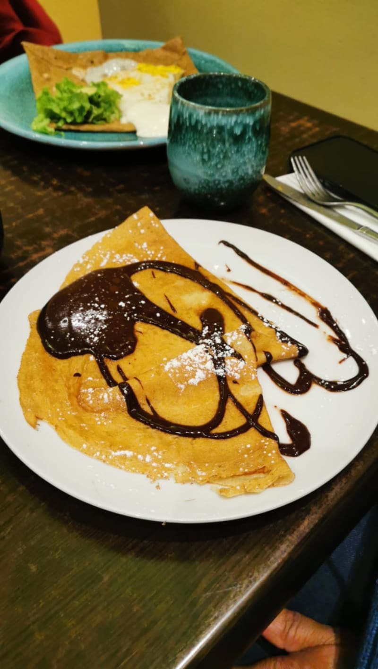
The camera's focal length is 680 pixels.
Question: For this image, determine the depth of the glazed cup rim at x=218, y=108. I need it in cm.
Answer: 50.2 cm

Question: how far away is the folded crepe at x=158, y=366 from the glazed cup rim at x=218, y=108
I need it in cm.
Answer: 20.8 cm

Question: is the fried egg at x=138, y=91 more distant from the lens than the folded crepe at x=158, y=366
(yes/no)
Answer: Yes

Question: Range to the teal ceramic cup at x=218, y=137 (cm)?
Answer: 51.4 cm

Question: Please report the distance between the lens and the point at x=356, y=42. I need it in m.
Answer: 0.962 m

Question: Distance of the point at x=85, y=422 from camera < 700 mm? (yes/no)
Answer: Yes

